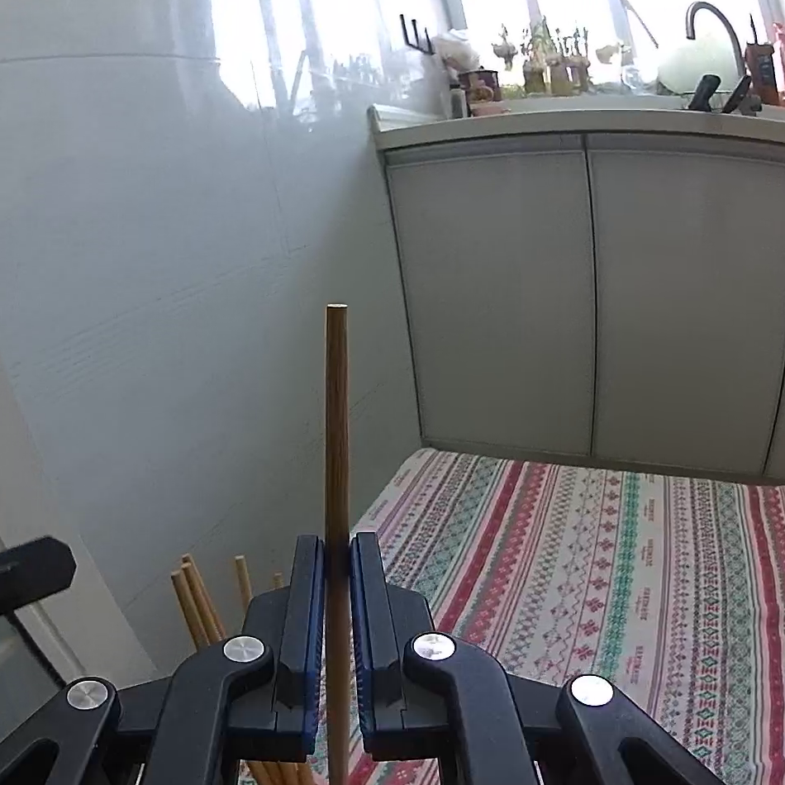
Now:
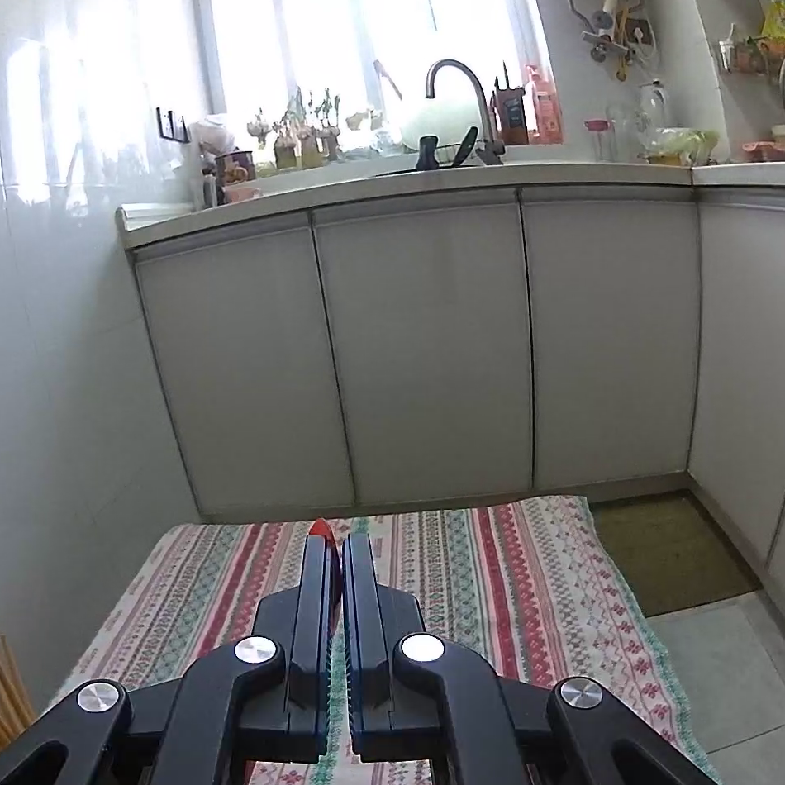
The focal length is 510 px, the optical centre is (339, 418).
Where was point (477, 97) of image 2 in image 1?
[732, 47]
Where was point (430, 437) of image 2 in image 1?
[679, 399]
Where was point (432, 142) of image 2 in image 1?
[713, 82]
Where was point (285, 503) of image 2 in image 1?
[516, 445]
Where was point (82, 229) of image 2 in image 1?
[330, 123]
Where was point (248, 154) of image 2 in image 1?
[493, 74]
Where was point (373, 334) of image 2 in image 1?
[640, 277]
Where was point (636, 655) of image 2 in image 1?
out of view
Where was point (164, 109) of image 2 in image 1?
[407, 17]
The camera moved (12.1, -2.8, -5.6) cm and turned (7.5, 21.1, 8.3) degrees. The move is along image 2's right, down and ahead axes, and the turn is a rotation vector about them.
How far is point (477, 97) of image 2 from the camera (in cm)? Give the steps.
Same point in image 1: (732, 47)
Lens distortion: too large to triangulate
Estimated depth: about 112.9 cm
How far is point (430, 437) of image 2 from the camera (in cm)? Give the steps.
Same point in image 1: (679, 399)
Lens distortion: too large to triangulate
Estimated depth: about 108.0 cm
